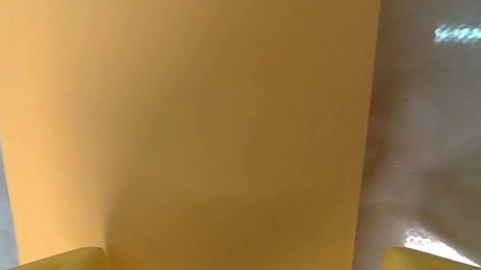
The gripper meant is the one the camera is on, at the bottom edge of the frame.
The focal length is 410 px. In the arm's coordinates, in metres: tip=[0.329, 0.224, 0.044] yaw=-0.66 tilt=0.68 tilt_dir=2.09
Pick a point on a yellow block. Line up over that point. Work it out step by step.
Yellow block: at (181, 8)
Spot straight below the gripper: (245, 266)
Offset right in the picture ≈ -0.006 m
Offset up in the picture ≈ 0.058 m
Picture right, in the arm's axes = (cos(yaw), sin(yaw)) = (cos(-0.66), sin(-0.66)) = (0.790, -0.613)
Picture up, in the arm's axes = (-sin(yaw), cos(yaw)) = (0.613, 0.790)
Move = offset right × picture right + offset up × picture up = -0.006 × (0.790, -0.613) + 0.058 × (0.613, 0.790) = (0.031, 0.049) m
New position = tip + move = (0.329, 0.224) + (0.031, 0.049) = (0.360, 0.273) m
Distance to move = √(0.031² + 0.049²) = 0.058 m
Lined up before the move (within 0.02 m)? 0.058 ≥ 0.02, so no
